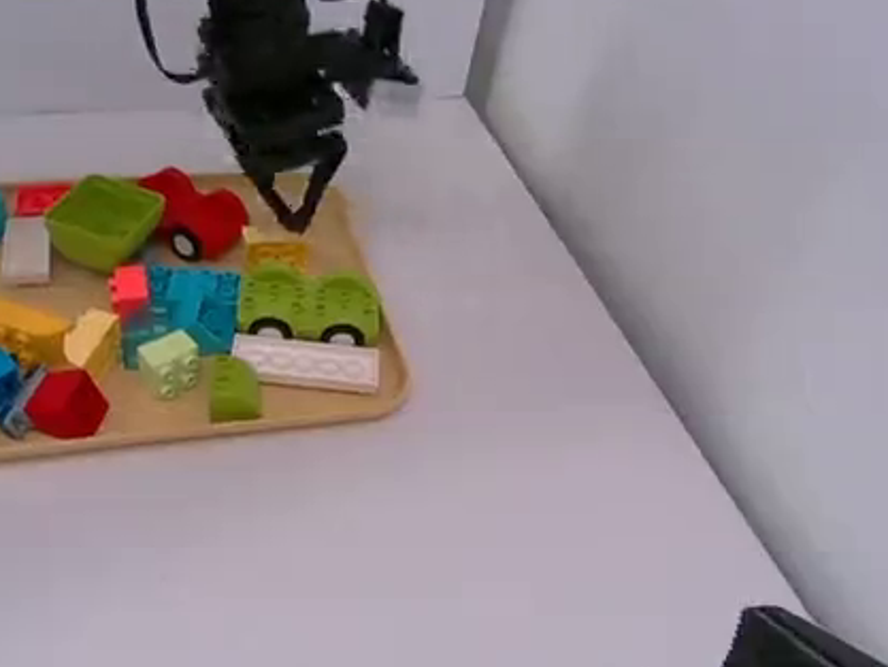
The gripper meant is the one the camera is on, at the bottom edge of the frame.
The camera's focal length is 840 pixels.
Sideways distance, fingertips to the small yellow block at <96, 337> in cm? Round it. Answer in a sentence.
To be in line with the small yellow block at <96, 337>, the fingertips should slide 14 cm to the left.
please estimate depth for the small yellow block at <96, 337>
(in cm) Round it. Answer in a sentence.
From the look of it, the small yellow block at <96, 337> is 51 cm from the camera.
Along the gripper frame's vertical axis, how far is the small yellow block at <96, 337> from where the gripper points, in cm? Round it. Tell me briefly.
Go 14 cm down.
